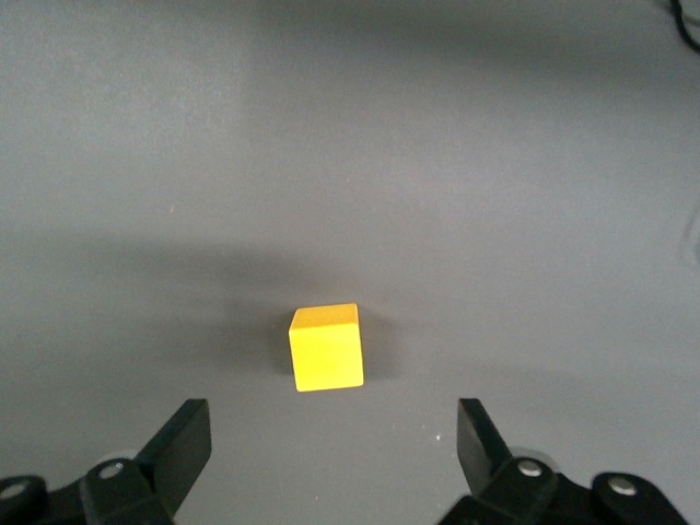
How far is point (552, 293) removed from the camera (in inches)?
13.89

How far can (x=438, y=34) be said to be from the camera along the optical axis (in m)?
0.311

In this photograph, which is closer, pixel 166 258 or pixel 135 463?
pixel 135 463

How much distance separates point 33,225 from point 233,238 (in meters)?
0.159

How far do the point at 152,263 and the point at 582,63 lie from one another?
36.9cm

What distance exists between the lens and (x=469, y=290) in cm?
35.1

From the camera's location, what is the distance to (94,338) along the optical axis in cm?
35.4

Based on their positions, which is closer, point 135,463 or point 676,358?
point 135,463

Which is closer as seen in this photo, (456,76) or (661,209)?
(456,76)

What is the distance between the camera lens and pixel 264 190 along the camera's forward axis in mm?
331

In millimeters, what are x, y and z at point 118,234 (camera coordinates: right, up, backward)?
(-187, 24, -336)

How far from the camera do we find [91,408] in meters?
0.367

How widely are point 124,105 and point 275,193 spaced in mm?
130

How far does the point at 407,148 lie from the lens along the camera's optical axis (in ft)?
1.072

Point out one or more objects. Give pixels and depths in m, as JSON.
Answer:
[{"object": "small yellow block", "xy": [326, 346], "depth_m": 0.305}]

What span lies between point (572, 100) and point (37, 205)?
1.392 feet

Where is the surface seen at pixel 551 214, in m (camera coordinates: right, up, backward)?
(0.160, 0.040, -0.339)

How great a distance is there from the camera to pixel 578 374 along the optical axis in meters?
0.368
